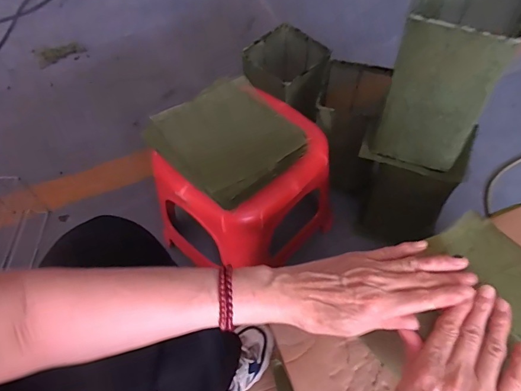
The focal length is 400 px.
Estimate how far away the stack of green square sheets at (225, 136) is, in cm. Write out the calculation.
Endpoints: (164, 110), (258, 191)
Physical span ≈ 20.0 cm
Span in pixels = sqrt((258 - 164)^2 + (191 - 110)^2) = 124 px
Depth = focal length * physical span / span in pixels = 400 * 20.0 / 124 = 64.5 cm
